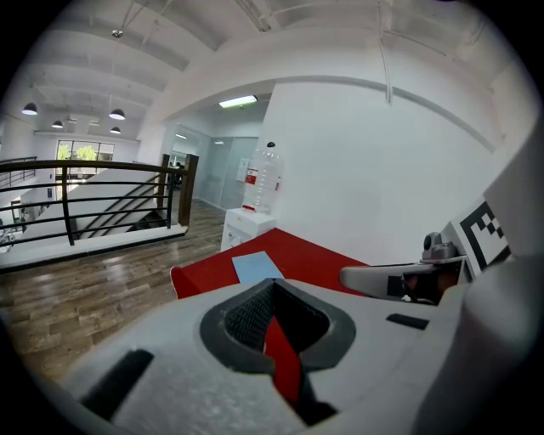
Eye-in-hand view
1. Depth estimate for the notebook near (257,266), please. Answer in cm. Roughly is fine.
approximately 48 centimetres
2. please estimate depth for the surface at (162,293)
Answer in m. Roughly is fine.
approximately 0.84 metres
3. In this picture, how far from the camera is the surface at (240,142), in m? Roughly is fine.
approximately 3.62 metres
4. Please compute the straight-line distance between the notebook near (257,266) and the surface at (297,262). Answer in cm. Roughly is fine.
approximately 24 centimetres
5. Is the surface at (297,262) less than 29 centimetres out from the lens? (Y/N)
N
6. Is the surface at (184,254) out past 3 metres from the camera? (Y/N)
N
